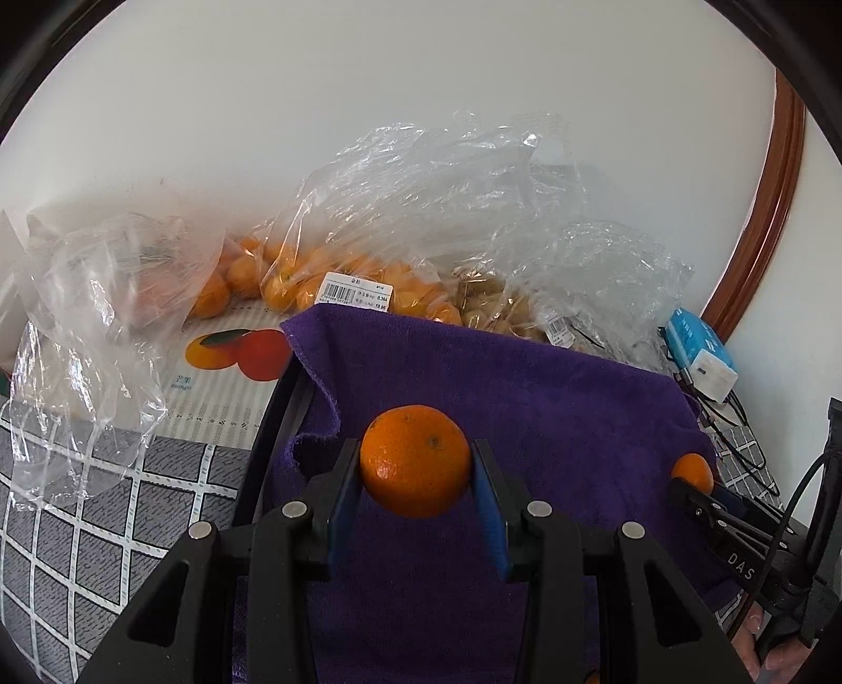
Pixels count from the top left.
Q1. What width must the gripper clear to close on the big orange located at (x=413, y=452), in cm?
A1. 3.6 cm

Q2. Estimate the distance from the camera to the big orange located at (x=413, y=452). Answer in cm.
A2. 9.8 cm

Q3. I'd like to know the distance between the purple towel located at (x=416, y=604) and the big orange located at (x=413, y=452). Answer in cm.
A3. 8.4 cm

